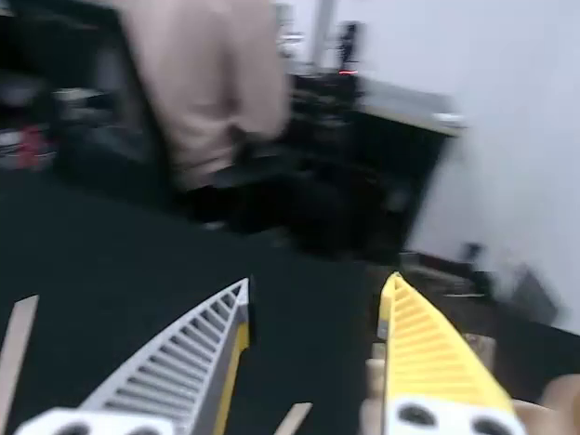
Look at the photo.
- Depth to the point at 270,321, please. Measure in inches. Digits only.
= 16.9
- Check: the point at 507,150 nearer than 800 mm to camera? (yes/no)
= No
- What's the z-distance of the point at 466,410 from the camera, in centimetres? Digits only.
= 7.5
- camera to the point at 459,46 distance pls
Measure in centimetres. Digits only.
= 177.1
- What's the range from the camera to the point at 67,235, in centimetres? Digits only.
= 46.7
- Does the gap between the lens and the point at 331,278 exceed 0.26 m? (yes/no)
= Yes
